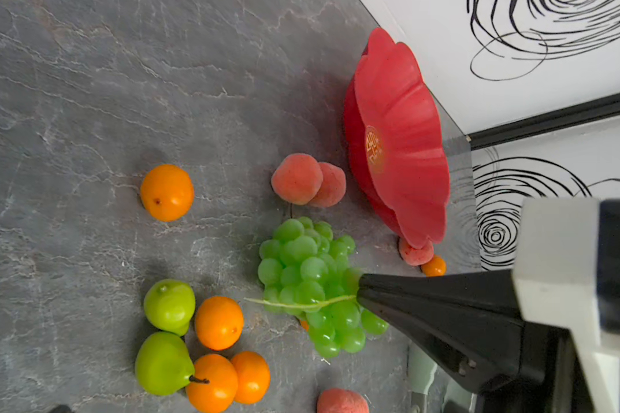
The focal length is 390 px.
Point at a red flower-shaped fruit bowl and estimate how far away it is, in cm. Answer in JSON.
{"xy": [393, 124], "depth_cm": 55.7}
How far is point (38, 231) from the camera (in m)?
0.205
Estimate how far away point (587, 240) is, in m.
0.112
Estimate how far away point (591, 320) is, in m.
0.115
